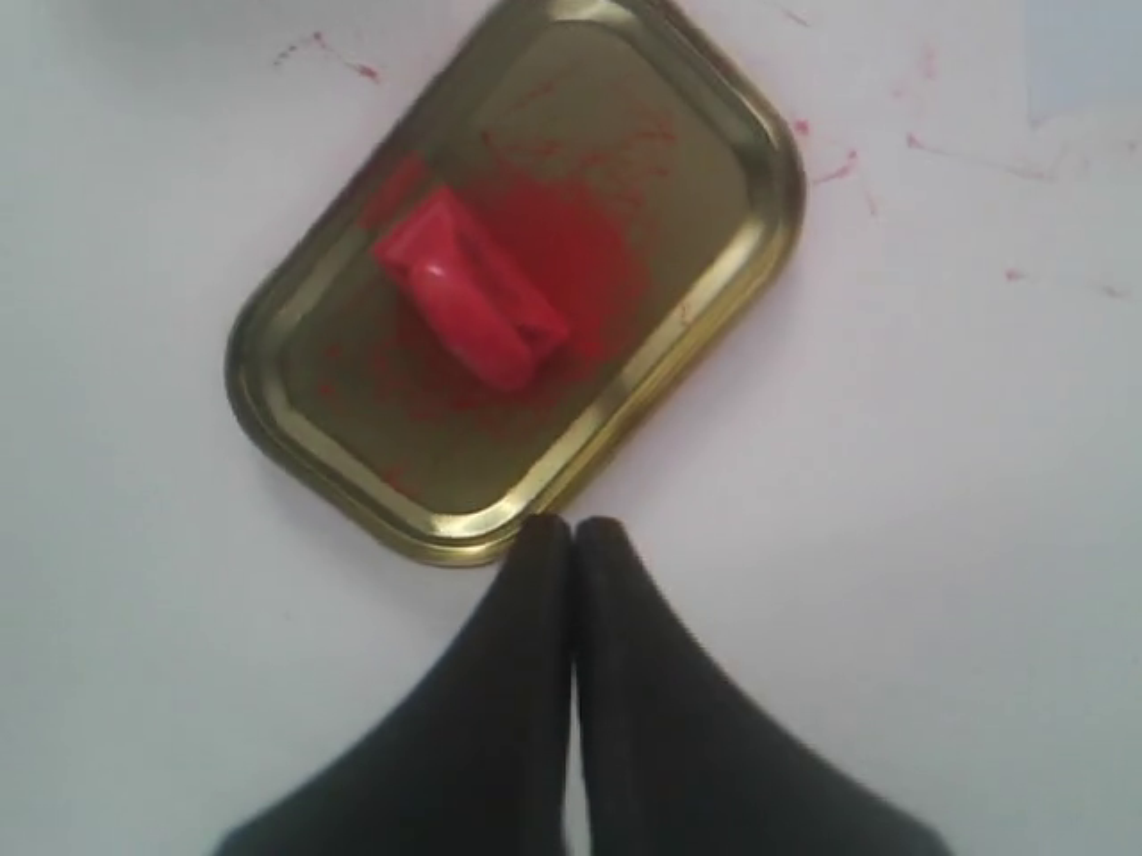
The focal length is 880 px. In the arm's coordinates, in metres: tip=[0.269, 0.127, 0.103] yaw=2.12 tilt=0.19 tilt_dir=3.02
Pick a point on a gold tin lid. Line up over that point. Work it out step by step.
Gold tin lid: pixel (589, 125)
Spot straight below the gripper: (510, 434)
Error right in the picture ≈ 0.018 m
Error up in the picture ≈ 0.075 m
Picture right, in the arm's axes = (cos(yaw), sin(yaw)) = (cos(2.12), sin(2.12)) = (-0.522, 0.853)
Picture up, in the arm's axes = (-sin(yaw), cos(yaw)) = (-0.853, -0.522)
Move = error right × picture right + error up × picture up = 0.018 × (-0.522, 0.853) + 0.075 × (-0.853, -0.522) = (-0.073, -0.024) m
Target = tip + move = (0.269, 0.127) + (-0.073, -0.024) = (0.196, 0.103) m
Length of the move = √((-0.073)² + (-0.024)²) = 0.077 m
Already lined up (within 0.02 m)? 0.077 ≥ 0.02, so no
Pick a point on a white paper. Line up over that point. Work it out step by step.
White paper: pixel (1084, 43)
Spot straight below the gripper: (510, 434)
Error right in the picture ≈ 0.139 m
Error up in the picture ≈ 0.098 m
Picture right, in the arm's axes = (cos(yaw), sin(yaw)) = (cos(2.12), sin(2.12)) = (-0.522, 0.853)
Picture up, in the arm's axes = (-sin(yaw), cos(yaw)) = (-0.853, -0.522)
Move = error right × picture right + error up × picture up = 0.139 × (-0.522, 0.853) + 0.098 × (-0.853, -0.522) = (-0.156, 0.067) m
Target = tip + move = (0.269, 0.127) + (-0.156, 0.067) = (0.113, 0.194) m
Length of the move = √((-0.156)² + 0.067²) = 0.170 m
Already lined up (within 0.02 m)? 0.170 ≥ 0.02, so no
